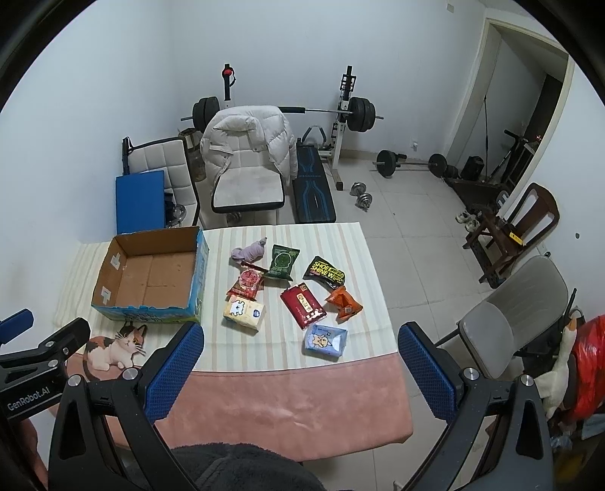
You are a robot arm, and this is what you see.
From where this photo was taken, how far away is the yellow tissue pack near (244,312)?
~21.1 inches
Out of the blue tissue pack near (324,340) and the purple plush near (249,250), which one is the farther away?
the purple plush
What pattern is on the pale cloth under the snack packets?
Stripes
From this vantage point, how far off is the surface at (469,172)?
~91.2 inches
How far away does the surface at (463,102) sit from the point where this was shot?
~66.9 inches
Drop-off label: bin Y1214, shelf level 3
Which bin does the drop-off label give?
Y1214
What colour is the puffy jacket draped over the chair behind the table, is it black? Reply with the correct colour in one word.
White
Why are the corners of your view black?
Wide-angle lens vignetting
